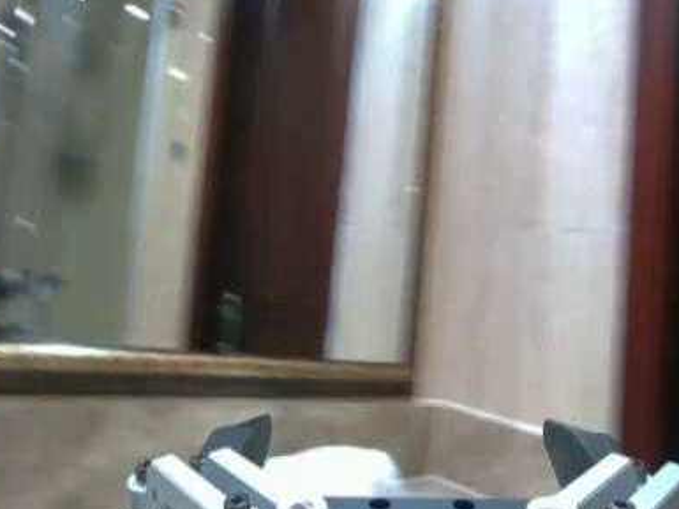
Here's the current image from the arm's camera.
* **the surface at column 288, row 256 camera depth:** 1.511 m
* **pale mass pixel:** column 328, row 469
